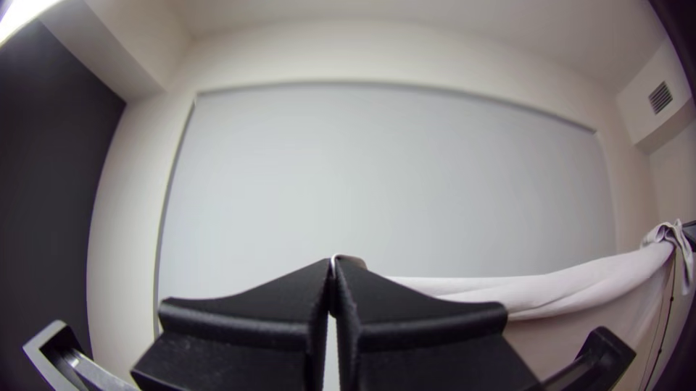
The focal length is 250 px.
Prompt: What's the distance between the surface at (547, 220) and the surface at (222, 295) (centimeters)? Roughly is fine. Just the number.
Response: 104

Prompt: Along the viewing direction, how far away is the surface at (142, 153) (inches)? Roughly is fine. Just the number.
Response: 34

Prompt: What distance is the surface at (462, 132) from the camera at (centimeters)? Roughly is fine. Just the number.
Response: 68

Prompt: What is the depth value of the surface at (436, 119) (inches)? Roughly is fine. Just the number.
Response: 28

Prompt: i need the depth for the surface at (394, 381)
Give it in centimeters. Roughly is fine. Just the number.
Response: 3

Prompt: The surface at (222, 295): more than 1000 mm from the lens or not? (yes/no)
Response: No.

